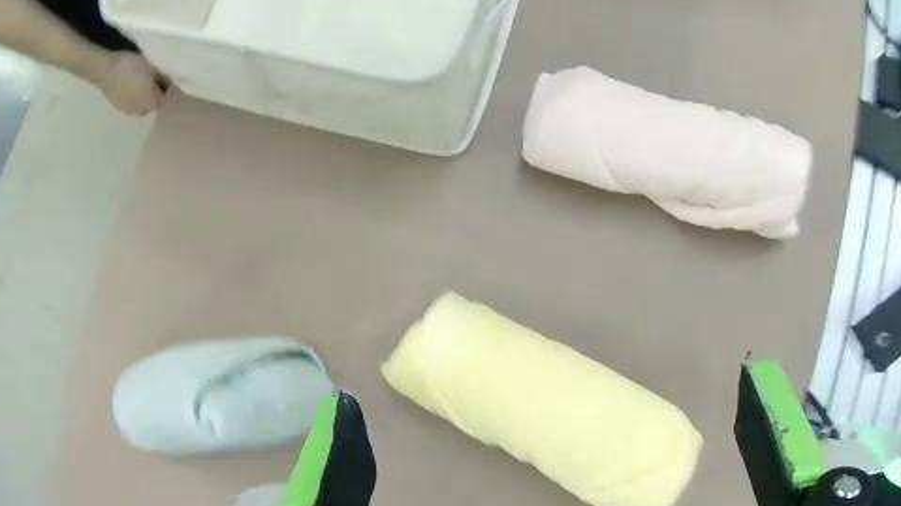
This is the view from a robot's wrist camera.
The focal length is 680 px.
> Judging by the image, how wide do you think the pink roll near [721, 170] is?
The pink roll near [721, 170]: about 74mm.
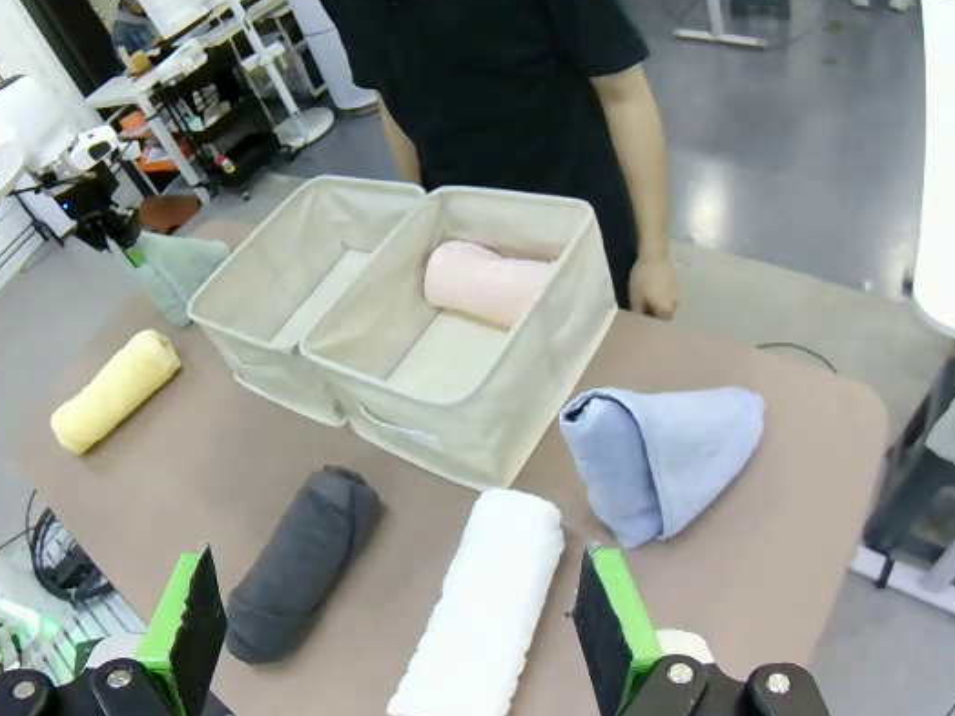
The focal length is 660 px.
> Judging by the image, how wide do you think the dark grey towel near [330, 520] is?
The dark grey towel near [330, 520]: about 75mm.
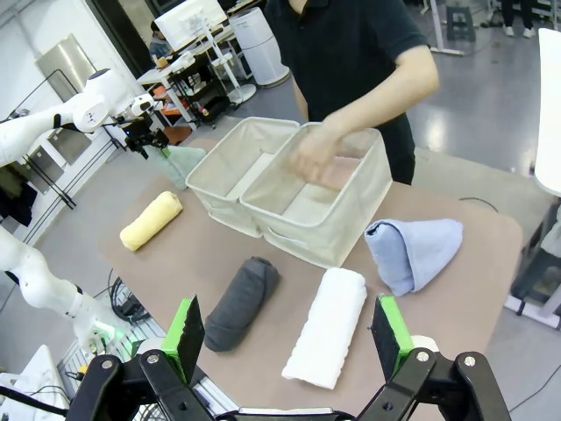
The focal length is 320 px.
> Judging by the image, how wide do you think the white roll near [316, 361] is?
The white roll near [316, 361]: about 81mm.
